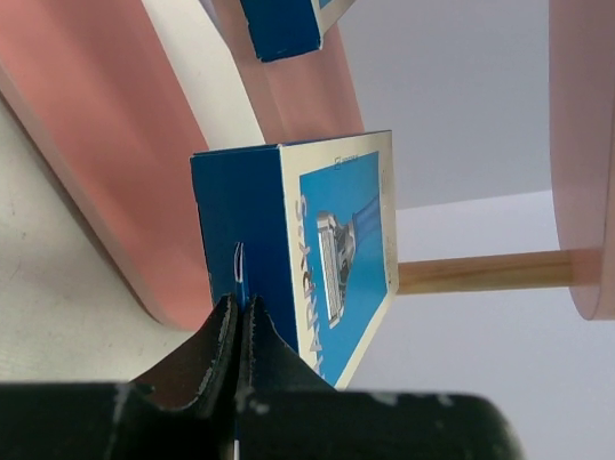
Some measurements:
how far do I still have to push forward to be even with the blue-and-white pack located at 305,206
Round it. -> 4 cm
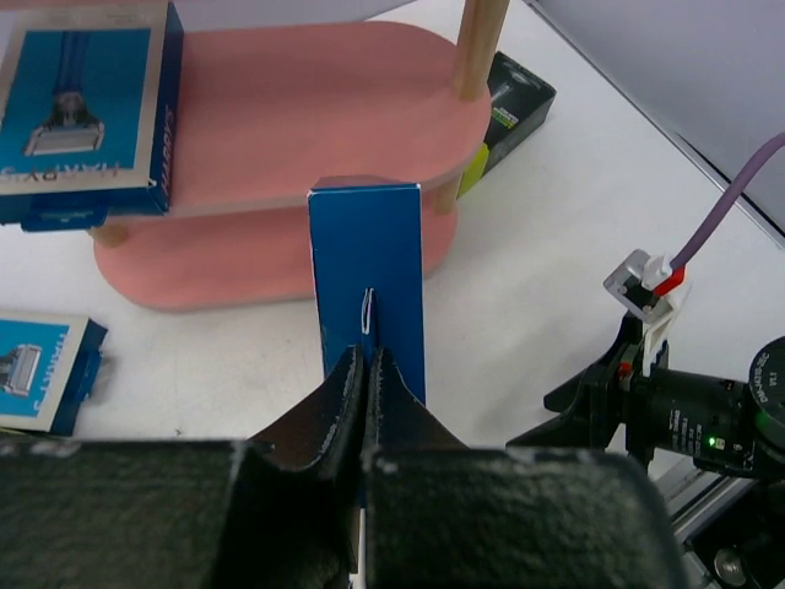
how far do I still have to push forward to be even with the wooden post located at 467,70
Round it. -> 29 cm
